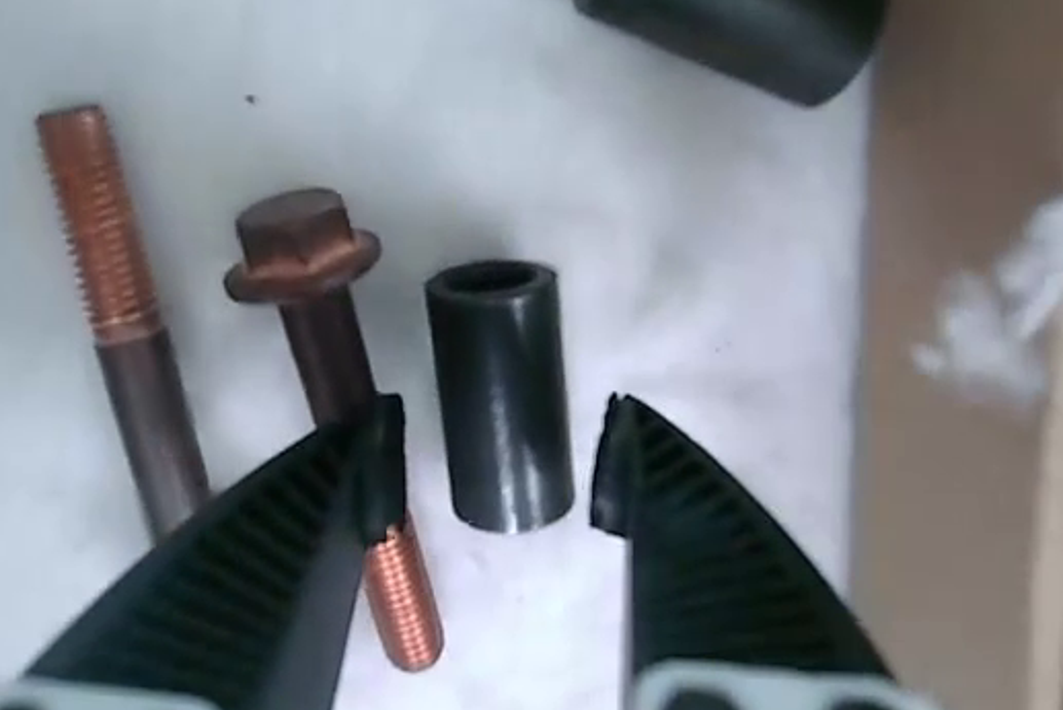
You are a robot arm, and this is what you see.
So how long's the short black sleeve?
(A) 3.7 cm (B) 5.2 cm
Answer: A
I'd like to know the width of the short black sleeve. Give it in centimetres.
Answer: 1.7 cm.
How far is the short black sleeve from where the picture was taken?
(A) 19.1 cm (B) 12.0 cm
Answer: B
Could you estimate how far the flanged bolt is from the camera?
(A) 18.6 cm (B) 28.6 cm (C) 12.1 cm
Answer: C
